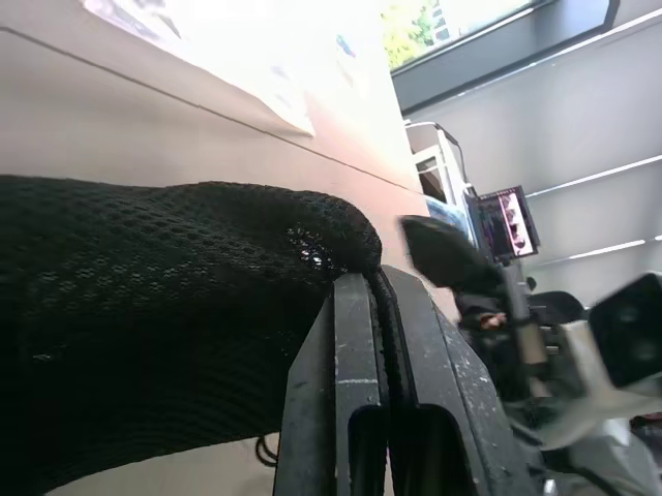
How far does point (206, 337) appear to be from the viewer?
97 mm

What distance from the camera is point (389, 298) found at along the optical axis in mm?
81

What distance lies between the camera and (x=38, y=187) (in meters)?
0.097

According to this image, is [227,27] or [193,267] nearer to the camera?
[193,267]

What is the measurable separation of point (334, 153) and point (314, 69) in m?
0.083

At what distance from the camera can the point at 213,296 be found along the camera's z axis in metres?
0.093

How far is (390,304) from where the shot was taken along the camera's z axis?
0.258 feet

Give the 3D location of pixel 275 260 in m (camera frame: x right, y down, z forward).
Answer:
(-0.014, 0.003, 0.101)

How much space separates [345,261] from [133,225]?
0.168 ft

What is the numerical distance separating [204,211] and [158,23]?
13.8 cm

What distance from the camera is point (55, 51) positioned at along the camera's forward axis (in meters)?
0.156

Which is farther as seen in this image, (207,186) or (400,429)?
(207,186)

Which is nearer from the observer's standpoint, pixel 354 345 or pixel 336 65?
pixel 354 345

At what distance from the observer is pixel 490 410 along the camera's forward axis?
0.060 meters

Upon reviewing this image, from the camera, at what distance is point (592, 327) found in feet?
0.603

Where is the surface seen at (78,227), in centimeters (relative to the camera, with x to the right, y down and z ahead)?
(-5.8, -0.5, 9.3)

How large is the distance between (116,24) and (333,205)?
147 millimetres

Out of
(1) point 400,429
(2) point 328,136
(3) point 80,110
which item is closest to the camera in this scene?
(1) point 400,429

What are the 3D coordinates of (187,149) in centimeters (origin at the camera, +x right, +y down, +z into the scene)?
(-7.4, -5.2, 21.0)

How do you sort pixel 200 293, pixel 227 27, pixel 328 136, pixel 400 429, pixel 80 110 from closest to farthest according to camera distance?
pixel 400 429, pixel 200 293, pixel 80 110, pixel 227 27, pixel 328 136

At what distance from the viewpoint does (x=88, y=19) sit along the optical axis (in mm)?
168

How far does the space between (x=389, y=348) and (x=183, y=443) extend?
6.8 cm

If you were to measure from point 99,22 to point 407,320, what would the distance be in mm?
186
